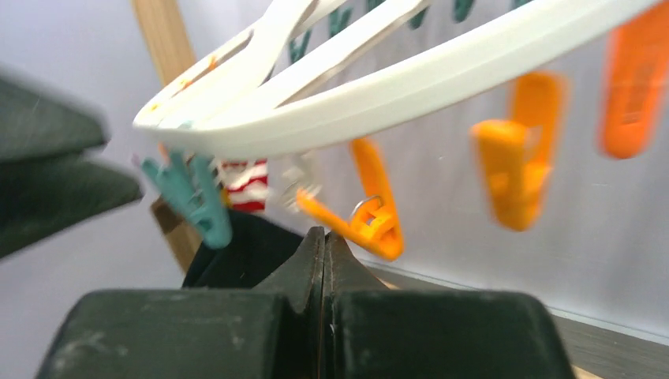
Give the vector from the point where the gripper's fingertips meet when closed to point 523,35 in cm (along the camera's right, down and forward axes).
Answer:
(5.5, -6.1, -5.8)

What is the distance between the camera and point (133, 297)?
34 millimetres

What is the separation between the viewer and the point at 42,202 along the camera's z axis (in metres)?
0.148

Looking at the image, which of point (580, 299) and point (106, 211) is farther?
point (580, 299)

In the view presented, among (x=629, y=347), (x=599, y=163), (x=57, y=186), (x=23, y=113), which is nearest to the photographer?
(x=23, y=113)

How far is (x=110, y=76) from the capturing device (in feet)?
1.810

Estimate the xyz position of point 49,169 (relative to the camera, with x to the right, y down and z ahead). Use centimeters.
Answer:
(-12.7, -1.1, 15.3)

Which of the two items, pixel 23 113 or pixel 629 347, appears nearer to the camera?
pixel 23 113

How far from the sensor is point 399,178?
1.848ft

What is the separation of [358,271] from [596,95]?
432 millimetres

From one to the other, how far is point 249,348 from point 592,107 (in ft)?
1.596

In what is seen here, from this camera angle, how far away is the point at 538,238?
0.497 m

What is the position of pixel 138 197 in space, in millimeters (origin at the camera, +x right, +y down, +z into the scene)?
(-92, 2, 162)

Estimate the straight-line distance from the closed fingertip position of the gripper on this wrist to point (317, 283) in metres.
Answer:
0.064

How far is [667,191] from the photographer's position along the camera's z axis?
39.2cm

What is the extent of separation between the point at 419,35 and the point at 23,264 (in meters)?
0.639

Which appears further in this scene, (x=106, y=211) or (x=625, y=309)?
(x=625, y=309)

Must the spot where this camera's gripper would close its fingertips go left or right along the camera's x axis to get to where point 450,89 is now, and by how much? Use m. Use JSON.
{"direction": "right", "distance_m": 0.038}

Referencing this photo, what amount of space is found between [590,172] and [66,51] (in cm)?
73.9

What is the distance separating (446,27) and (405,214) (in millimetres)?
300

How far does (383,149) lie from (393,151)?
0.054ft

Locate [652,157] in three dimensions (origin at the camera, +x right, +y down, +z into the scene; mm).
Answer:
(365, -41, 383)

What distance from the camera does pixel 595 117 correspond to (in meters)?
0.392

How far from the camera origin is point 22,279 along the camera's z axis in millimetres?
491

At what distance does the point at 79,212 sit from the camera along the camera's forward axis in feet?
0.494

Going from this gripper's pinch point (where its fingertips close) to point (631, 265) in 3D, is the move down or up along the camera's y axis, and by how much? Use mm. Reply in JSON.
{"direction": "down", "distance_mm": 78}

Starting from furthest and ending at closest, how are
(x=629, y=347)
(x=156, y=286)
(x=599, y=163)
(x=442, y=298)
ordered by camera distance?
(x=156, y=286) → (x=629, y=347) → (x=599, y=163) → (x=442, y=298)
